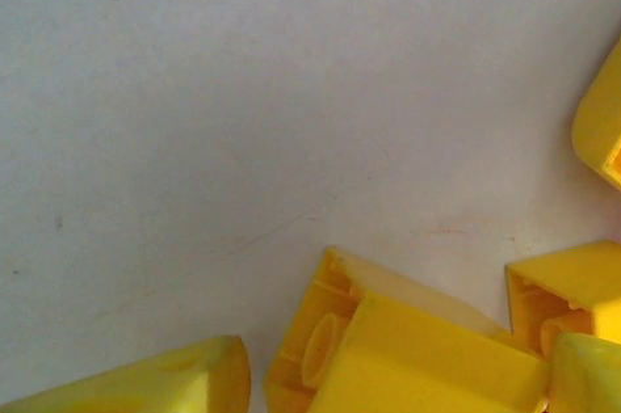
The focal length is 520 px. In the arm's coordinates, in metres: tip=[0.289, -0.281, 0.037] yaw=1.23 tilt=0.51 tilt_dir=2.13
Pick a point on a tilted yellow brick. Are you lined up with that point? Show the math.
Tilted yellow brick: at (402, 393)
Where the gripper would land: (397, 361)
Error right in the image: about -0.003 m
Error up in the image: about 0.001 m
Image right, in the arm's axes = (cos(yaw), sin(yaw)) = (cos(1.23), sin(1.23)) = (0.334, 0.942)
Image up, in the arm's axes = (-sin(yaw), cos(yaw)) = (-0.942, 0.334)
Move = error right * image right + error up * image up = -0.003 * (0.334, 0.942) + 0.001 * (-0.942, 0.334) = (-0.002, -0.002) m
Goal = tip + move = (0.289, -0.281) + (-0.002, -0.002) = (0.287, -0.283) m
Distance to move = sqrt((-0.002)^2 + (-0.002)^2) = 0.003 m
Lined up (within 0.02 m)? 0.003 < 0.02, so yes
